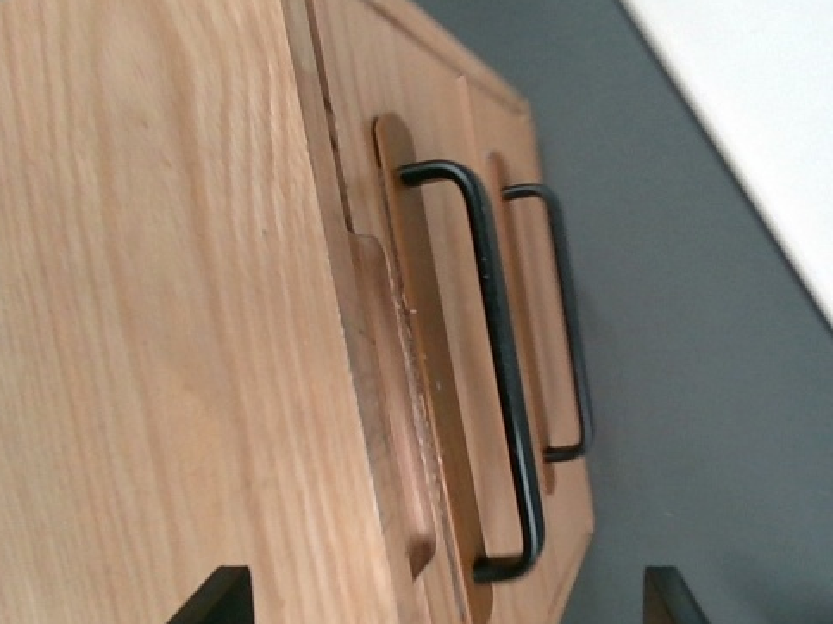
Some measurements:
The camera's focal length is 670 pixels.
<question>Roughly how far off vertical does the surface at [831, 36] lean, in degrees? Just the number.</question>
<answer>89</answer>
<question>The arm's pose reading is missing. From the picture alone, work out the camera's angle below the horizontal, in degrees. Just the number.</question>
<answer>66</answer>
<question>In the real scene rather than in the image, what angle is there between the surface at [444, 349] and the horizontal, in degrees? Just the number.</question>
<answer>89</answer>
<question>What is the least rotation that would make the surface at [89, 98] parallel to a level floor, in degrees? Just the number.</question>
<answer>2</answer>
